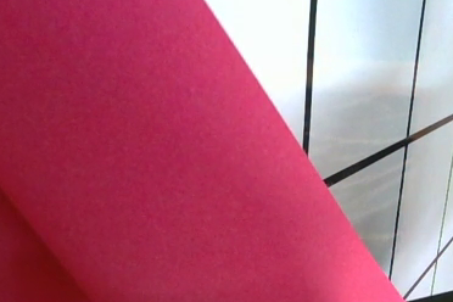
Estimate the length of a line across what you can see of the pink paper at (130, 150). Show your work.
Real size ≈ 4.0 cm
Edges: (33, 227), (243, 61)
Size in pixels = sqrt((243 - 33)^2 + (227 - 61)^2) = 268 px
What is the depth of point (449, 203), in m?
0.33
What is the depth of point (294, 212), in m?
0.08
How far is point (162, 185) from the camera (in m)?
0.07
